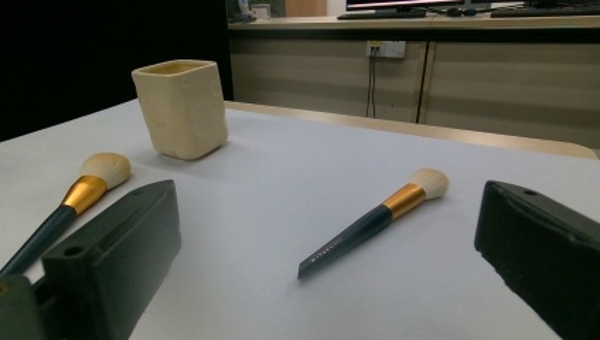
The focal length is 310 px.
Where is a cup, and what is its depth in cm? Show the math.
Location: (177, 84)
Endpoints: (145, 119), (222, 99)
Size in pixels = √((222 - 145)² + (119 - 99)²) = 80 px
True size ≈ 9.5 cm
Depth = focal length · true size / size in pixels = 310 · 9.5 / 80 = 36.8 cm
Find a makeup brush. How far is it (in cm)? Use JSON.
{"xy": [428, 184], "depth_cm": 28.3}
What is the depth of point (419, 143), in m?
0.398
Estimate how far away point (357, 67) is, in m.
1.467
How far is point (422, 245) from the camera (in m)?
0.239
